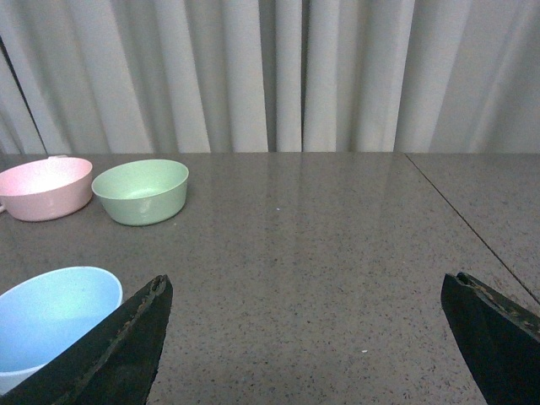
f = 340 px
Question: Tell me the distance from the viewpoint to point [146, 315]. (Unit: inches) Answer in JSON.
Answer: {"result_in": 3}

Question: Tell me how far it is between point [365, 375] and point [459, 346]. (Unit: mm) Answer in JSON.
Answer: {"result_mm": 168}

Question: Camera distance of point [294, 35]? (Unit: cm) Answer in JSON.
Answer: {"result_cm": 52}

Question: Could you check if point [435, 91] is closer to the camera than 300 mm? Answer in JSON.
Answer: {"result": false}

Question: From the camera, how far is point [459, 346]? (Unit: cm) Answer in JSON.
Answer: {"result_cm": 9}

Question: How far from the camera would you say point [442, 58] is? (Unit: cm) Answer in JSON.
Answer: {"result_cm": 55}

